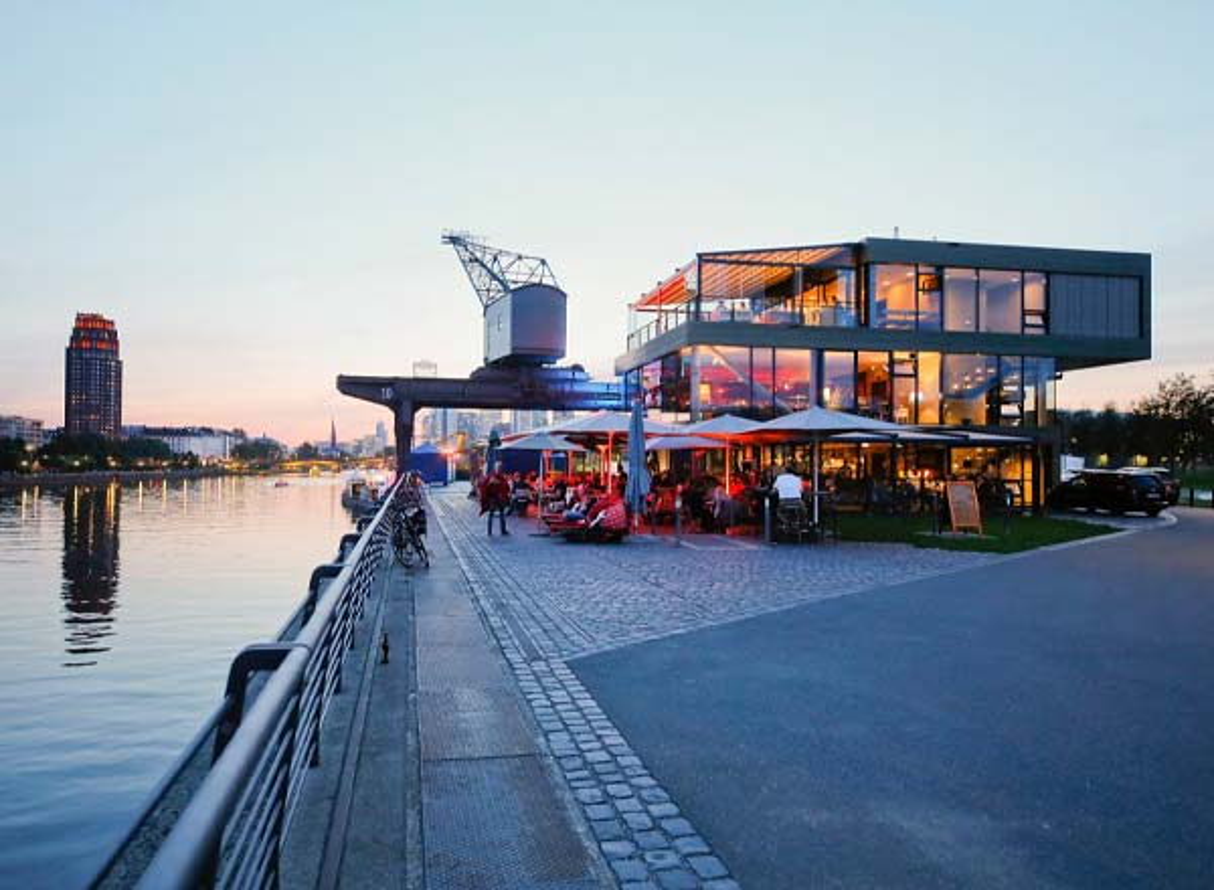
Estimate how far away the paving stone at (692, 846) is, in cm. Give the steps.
Edge pixels: (676, 846), (707, 844)
Actual size ≈ 13.1 cm
Apparent size = √((707 - 676)² + (846 - 844)²) = 31 px
Focal length ≈ 850 px
Depth = focal length · actual size / apparent size = 850 · 13.1 / 31 = 359.2 cm
